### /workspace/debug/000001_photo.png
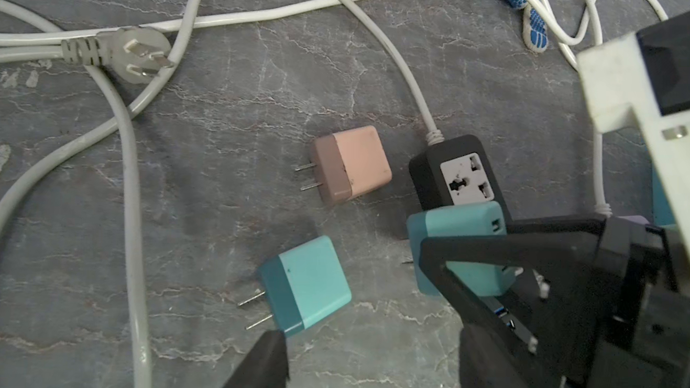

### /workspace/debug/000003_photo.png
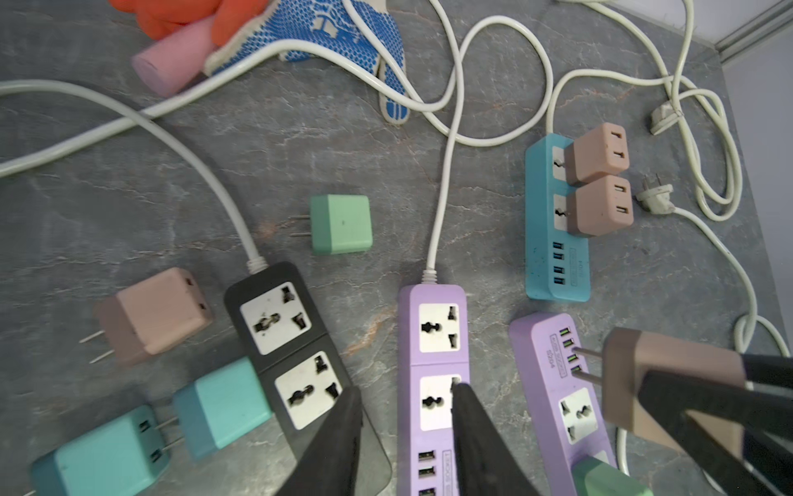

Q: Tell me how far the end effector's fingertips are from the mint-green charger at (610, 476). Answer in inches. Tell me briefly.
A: 8.7 in from the fingertips.
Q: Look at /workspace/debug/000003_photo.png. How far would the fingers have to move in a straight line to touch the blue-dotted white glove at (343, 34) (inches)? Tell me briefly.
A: I'd put it at 11.3 in.
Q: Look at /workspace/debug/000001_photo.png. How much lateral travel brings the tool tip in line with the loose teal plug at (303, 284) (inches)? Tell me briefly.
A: That's 1.4 in left.
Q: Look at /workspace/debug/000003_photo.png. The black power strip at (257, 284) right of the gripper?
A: No
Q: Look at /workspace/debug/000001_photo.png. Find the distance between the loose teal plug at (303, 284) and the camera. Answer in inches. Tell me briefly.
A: It's about 8.0 in away.
